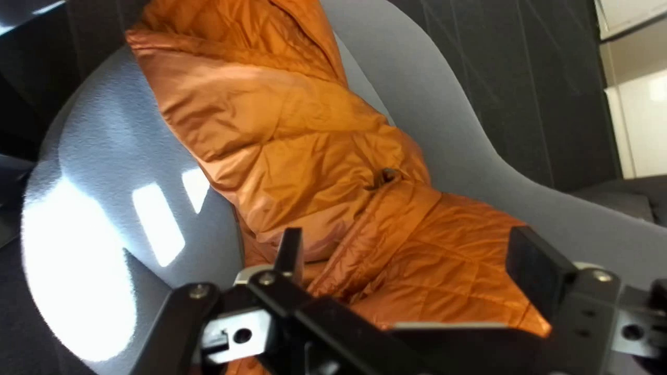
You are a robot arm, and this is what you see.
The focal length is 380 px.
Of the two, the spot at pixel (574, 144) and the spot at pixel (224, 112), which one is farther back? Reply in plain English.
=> Of the spot at pixel (574, 144) and the spot at pixel (224, 112), the camera is farther from the spot at pixel (574, 144).
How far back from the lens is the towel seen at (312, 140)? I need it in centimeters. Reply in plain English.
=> The towel seen at (312, 140) appears at a camera distance of 50.6 cm.
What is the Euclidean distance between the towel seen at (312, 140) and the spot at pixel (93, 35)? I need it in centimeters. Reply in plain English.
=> The spot at pixel (93, 35) lies at a distance from the towel seen at (312, 140) of about 70.9 cm.
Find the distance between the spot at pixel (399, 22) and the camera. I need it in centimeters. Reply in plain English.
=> The spot at pixel (399, 22) lies at roughly 62.8 cm from the camera.
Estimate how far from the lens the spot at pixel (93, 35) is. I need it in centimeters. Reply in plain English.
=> From where the picture was taken, the spot at pixel (93, 35) is about 87.9 cm away.
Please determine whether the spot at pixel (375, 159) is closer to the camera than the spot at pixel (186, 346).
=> no
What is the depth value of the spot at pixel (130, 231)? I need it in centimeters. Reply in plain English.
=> The range from the camera to the spot at pixel (130, 231) is 52.1 cm.
